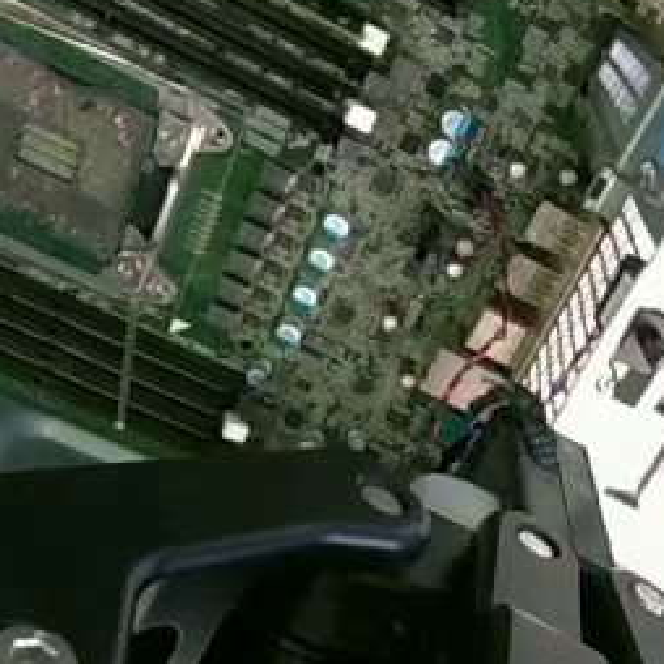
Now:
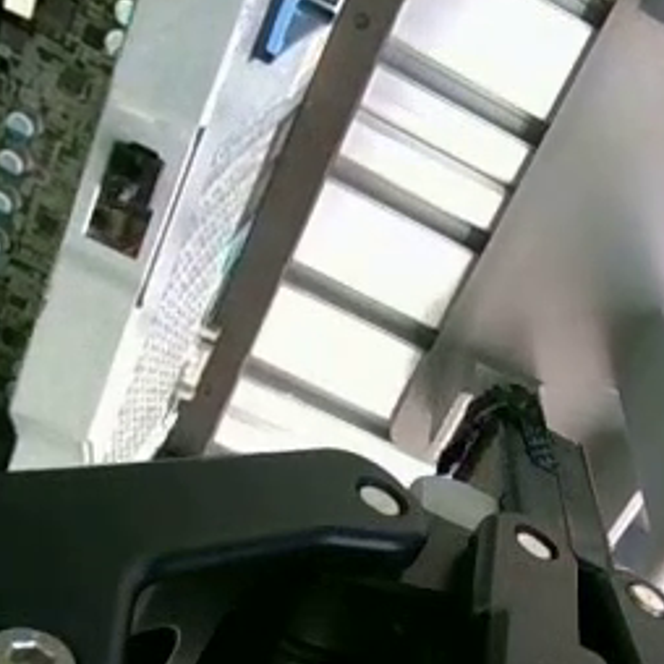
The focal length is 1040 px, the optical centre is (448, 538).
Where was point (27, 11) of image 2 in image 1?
[367, 126]
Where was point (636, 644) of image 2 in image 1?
on the gripper
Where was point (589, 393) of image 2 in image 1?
out of view
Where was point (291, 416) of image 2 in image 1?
hidden
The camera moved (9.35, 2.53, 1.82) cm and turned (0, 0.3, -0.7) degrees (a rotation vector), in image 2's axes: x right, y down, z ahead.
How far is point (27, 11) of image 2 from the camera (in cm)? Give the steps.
Same point in image 1: (367, 126)
Lens distortion: too large to triangulate
Depth ≈ 28.6 cm
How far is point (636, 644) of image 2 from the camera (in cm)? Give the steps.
Same point in image 1: it moves with the camera, so can't triangulate
Depth ≈ 11.9 cm
